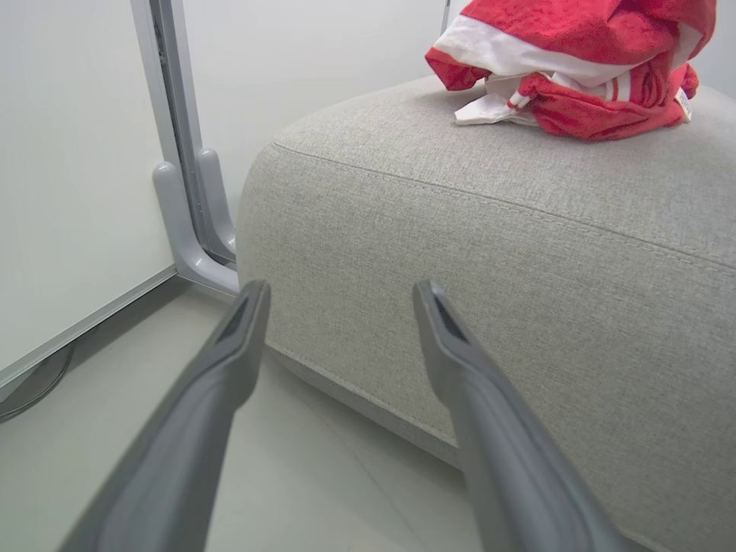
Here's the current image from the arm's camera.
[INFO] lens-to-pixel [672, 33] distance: 25.5 cm.
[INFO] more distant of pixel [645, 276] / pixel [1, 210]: Pixel [1, 210].
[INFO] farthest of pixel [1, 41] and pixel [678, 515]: Pixel [1, 41].
